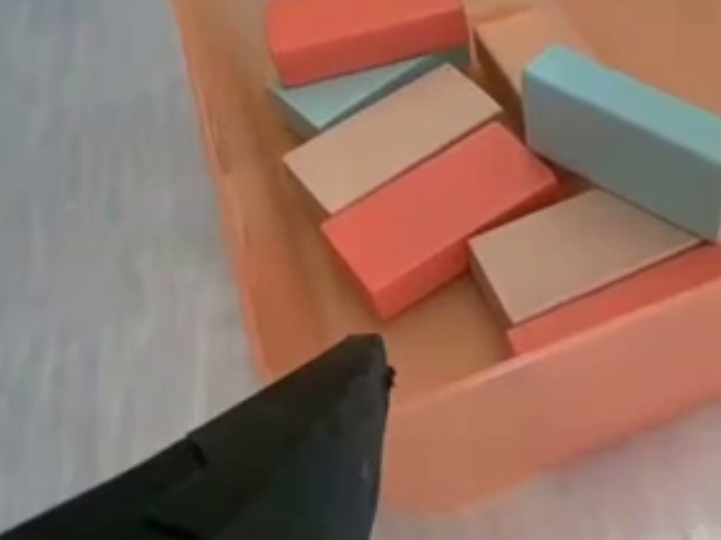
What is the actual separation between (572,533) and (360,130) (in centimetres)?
12.6

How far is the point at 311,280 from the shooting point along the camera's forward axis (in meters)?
0.232

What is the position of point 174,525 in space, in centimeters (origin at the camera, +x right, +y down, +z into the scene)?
(-1.3, 1.8, 6.4)

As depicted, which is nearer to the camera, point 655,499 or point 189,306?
point 655,499

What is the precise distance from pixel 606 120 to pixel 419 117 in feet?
0.210

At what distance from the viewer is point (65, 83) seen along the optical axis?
1.040 ft

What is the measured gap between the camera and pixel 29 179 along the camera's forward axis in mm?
290

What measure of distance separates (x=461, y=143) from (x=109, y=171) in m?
0.118

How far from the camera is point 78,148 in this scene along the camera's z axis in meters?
0.295

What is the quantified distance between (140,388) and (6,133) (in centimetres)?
12.4

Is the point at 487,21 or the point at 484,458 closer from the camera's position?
the point at 484,458

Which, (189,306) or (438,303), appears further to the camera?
(189,306)

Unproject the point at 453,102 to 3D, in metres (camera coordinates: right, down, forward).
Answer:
(0.028, -0.049, 0.245)

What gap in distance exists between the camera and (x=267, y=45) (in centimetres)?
27.0

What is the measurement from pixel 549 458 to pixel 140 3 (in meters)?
0.246

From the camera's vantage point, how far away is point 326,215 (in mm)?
232

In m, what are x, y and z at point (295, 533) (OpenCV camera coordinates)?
(-0.005, 0.023, 0.077)

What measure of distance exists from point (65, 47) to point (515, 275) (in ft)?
0.688

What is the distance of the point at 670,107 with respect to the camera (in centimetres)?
19.1

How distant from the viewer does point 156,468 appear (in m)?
0.074

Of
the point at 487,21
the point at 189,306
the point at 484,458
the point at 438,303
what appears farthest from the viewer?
the point at 487,21

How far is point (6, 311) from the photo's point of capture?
259 millimetres

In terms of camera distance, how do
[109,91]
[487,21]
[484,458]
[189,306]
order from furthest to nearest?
[109,91] → [487,21] → [189,306] → [484,458]
